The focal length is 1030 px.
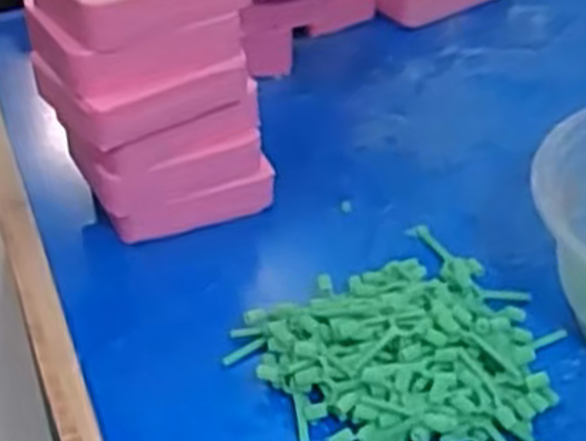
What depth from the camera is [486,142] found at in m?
0.501

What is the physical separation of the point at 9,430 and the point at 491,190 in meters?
0.306

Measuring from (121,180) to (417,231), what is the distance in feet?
0.417

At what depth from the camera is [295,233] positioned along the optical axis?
446mm

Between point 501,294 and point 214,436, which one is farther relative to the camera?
point 501,294

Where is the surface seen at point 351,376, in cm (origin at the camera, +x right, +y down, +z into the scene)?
(2.0, 5.5, 36.0)

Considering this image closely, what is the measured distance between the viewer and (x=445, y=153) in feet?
1.623

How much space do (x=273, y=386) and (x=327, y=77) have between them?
22.6 cm

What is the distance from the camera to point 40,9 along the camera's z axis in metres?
0.402

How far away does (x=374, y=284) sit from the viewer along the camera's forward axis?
39.9cm

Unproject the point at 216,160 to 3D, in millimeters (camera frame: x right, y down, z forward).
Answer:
(-32, -25, 432)

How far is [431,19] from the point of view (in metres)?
0.593

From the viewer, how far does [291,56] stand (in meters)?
0.555

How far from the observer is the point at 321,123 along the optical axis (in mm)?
510

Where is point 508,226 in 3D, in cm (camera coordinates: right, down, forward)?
(9.4, 0.3, 45.1)

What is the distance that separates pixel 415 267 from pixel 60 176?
27.4 cm

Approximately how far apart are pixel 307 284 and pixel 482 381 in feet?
0.289

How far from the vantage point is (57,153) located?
23.80 inches

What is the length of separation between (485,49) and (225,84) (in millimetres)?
209
